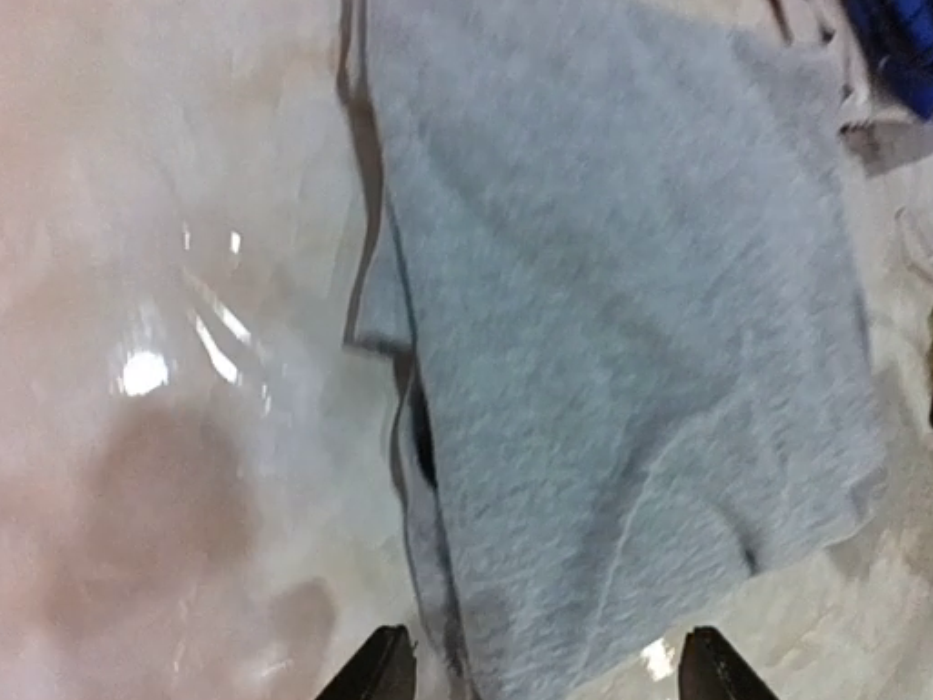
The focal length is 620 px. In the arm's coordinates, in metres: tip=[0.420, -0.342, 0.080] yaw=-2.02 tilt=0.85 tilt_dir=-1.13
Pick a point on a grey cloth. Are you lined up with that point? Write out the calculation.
Grey cloth: at (611, 271)
Where the gripper would land, going straight down: (378, 580)
Offset right in the picture: about 0.059 m
Offset up in the picture: about 0.089 m
Picture right, in the arm's axes = (cos(yaw), sin(yaw)) = (cos(-2.02), sin(-2.02)) = (-0.434, -0.901)
Picture up, in the arm's axes = (-sin(yaw), cos(yaw)) = (0.901, -0.434)
Move = offset right * picture right + offset up * picture up = 0.059 * (-0.434, -0.901) + 0.089 * (0.901, -0.434) = (0.055, -0.092) m
Goal = tip + move = (0.420, -0.342) + (0.055, -0.092) = (0.475, -0.434) m
Length of the move = sqrt(0.055^2 + (-0.092)^2) = 0.107 m
Lined up (within 0.02 m)? 0.107 >= 0.02, so no
